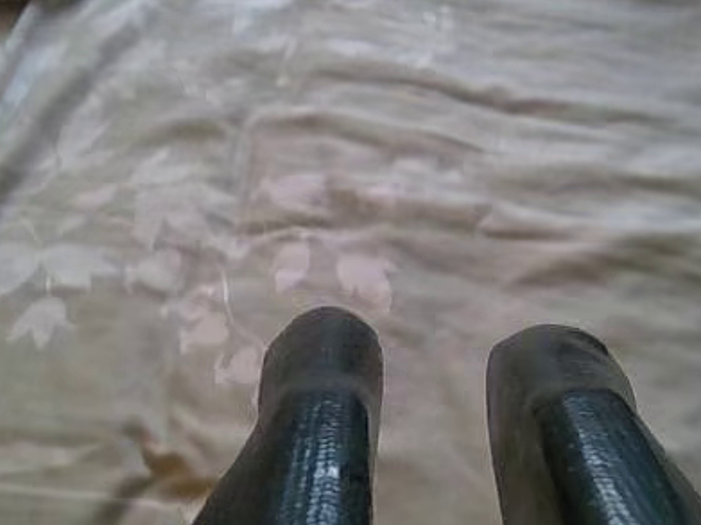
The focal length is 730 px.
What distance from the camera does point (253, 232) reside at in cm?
40.8

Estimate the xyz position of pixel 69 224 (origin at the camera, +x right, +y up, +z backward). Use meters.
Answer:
(-0.157, 0.020, -0.407)

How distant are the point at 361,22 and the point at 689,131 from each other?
0.234 m

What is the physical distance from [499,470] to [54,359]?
317 mm

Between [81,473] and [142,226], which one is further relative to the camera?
[142,226]

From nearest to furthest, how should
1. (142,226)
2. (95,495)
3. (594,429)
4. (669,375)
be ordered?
1. (594,429)
2. (95,495)
3. (669,375)
4. (142,226)

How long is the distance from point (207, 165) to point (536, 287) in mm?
205

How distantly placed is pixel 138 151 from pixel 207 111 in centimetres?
5.0

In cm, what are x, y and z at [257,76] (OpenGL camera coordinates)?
(-6.1, 12.1, -48.1)

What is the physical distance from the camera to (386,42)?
50.6cm

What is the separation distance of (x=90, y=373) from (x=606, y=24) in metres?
0.422

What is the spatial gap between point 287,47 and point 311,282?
192 millimetres

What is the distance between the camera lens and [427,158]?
44.3 centimetres

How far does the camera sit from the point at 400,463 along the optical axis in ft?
1.081

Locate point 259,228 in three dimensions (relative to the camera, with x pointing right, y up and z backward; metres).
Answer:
(-0.052, 0.018, -0.410)

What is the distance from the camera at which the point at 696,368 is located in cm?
36.1

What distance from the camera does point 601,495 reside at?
2.31 inches

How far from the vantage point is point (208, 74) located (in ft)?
1.575

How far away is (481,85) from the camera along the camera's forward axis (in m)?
0.484

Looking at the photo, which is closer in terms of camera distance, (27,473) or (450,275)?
(27,473)

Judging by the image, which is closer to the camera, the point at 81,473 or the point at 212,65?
the point at 81,473

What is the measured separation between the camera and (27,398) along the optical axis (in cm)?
34.5

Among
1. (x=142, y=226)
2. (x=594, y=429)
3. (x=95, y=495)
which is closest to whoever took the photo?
(x=594, y=429)
